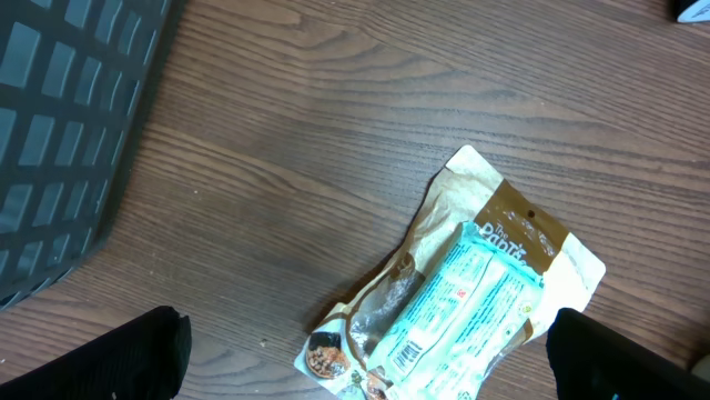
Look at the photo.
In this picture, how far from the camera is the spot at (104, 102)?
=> 0.215 metres.
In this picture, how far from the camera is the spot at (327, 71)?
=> 0.292 metres.
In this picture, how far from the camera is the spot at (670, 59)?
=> 0.296 metres.
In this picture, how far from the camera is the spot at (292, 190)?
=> 0.298 metres.
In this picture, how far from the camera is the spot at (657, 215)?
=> 0.305 metres.
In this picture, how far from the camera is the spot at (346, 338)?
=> 0.277 metres.
